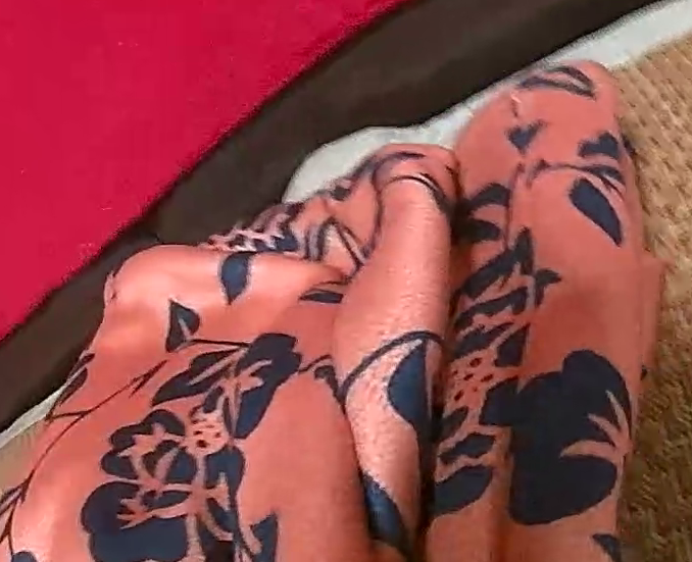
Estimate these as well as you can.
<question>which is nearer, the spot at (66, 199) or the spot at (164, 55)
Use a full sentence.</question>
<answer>Looking at the spot at (66, 199) and the spot at (164, 55), what sits nearer the lens is the spot at (164, 55).</answer>
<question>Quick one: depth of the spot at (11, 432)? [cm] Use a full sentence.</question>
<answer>The spot at (11, 432) is at a depth of 52.2 cm.</answer>
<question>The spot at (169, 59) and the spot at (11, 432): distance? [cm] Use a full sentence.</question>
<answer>As the crow flies, the spot at (169, 59) to the spot at (11, 432) is 37.3 cm.</answer>
